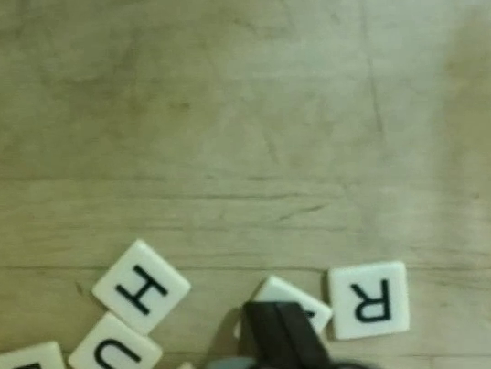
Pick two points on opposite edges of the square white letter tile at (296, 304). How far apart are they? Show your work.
True size ~ 2.0 cm
Opposite edges: (261, 286), (329, 321)
Apparent size = sqrt((329 - 261)**2 + (321 - 286)**2) = 76 px
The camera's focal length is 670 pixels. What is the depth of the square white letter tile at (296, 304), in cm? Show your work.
Distance = focal length * true size / apparent size = 670 * 2.0 / 76 = 17.6 cm
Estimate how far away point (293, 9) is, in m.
0.156
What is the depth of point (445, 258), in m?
0.169
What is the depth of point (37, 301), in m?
0.179
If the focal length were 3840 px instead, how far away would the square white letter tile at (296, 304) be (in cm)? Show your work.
Distance = focal length * true size / apparent size = 3840 * 2.0 / 76 = 101.1 cm
